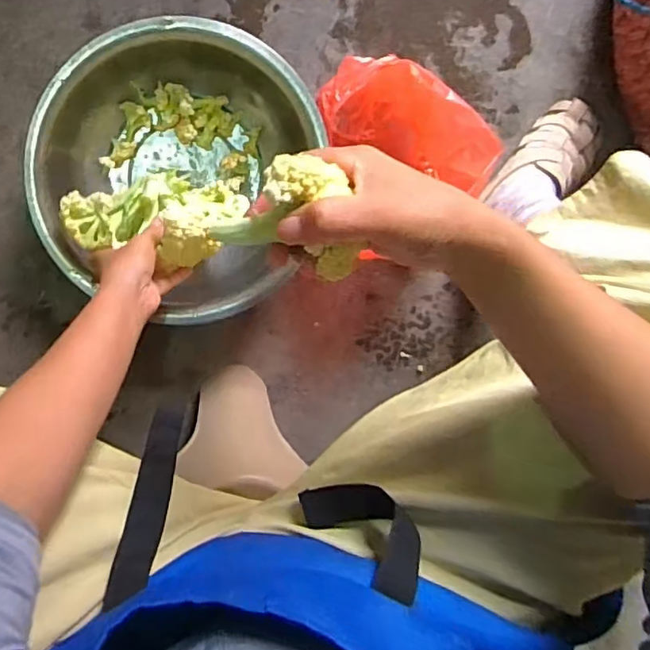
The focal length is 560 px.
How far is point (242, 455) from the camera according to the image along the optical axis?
1.964 feet

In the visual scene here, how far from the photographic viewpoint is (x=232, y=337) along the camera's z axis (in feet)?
2.53

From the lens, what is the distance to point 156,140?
0.70 meters

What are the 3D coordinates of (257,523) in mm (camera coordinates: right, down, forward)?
(-57, 155, 467)

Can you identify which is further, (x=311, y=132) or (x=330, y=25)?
(x=330, y=25)

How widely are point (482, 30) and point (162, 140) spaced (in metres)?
0.46

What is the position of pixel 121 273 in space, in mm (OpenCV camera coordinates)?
(-185, -47, 483)

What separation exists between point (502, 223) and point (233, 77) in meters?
0.49

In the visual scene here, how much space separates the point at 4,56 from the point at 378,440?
64.0cm

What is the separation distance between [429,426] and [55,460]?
0.28 meters

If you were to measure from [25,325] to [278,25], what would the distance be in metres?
0.53

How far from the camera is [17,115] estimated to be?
2.132ft

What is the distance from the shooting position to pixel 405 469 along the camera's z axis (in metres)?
0.47

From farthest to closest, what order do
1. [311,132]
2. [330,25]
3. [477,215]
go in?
[330,25], [311,132], [477,215]

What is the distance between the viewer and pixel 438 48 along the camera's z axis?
74.0 centimetres

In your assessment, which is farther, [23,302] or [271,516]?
[23,302]

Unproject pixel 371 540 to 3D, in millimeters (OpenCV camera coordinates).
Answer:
(32, 162, 463)

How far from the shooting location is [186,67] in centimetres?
66.5

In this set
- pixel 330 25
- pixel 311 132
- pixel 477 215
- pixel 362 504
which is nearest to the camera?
pixel 477 215

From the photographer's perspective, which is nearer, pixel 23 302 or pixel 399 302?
pixel 23 302

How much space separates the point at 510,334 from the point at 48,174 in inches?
20.30

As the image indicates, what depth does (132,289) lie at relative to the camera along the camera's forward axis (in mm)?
484

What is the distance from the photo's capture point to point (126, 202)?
55.8 cm
